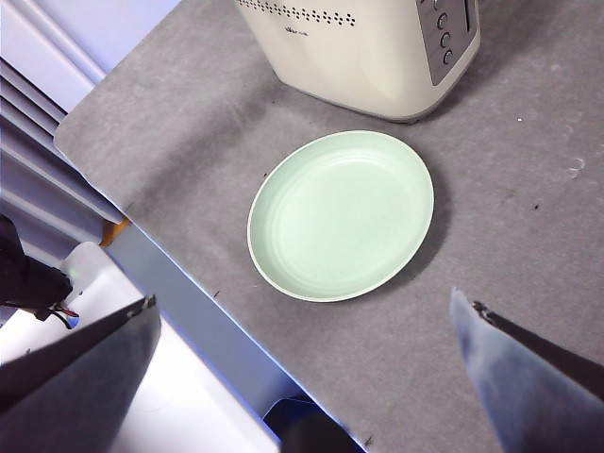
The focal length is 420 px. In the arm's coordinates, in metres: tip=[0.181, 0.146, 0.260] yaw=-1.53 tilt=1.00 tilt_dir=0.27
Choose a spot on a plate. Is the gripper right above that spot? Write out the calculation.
Plate: pixel (341, 216)
Going straight down, the gripper lands at: (414, 431)
Gap right in the image ≈ -0.047 m
Gap up in the image ≈ 0.207 m
Image right, in the arm's axes = (cos(yaw), sin(yaw)) = (cos(-1.53), sin(-1.53)) = (0.041, -0.999)
Image up, in the arm's axes = (-sin(yaw), cos(yaw)) = (0.999, 0.041)
Move = gap right · image right + gap up · image up = -0.047 · (0.041, -0.999) + 0.207 · (0.999, 0.041) = (0.205, 0.055) m
Goal = tip + move = (0.181, 0.146) + (0.205, 0.055) = (0.386, 0.201) m
Distance to move = √(0.205² + 0.055²) = 0.212 m
Lined up (within 0.02 m)? 0.212 ≥ 0.02, so no
